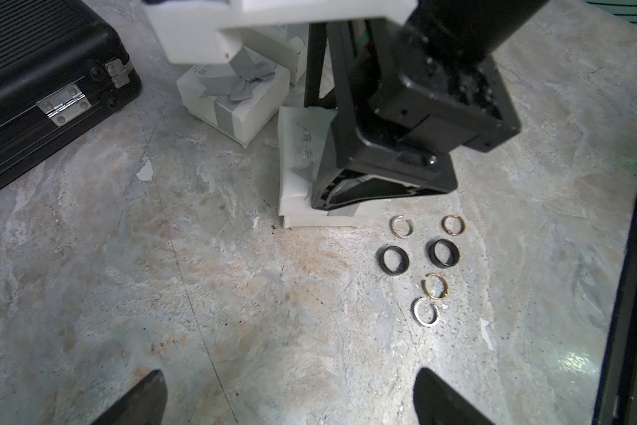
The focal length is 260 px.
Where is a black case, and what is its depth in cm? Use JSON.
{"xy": [13, 51], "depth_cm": 19.7}
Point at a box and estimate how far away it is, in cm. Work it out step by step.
Pixel: (238, 117)
Edge pixels: (209, 124), (255, 52)
Size in the image = sqrt((255 - 209)^2 + (124 - 52)^2) = 85 px
Real size ≈ 7.6 cm
Depth = focal length * real size / size in the image = 260 * 7.6 / 85 = 23.2 cm
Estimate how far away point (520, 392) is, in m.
0.19
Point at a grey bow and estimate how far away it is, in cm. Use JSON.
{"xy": [235, 86], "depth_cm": 22.0}
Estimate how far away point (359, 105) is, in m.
0.09
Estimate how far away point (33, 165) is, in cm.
22.7
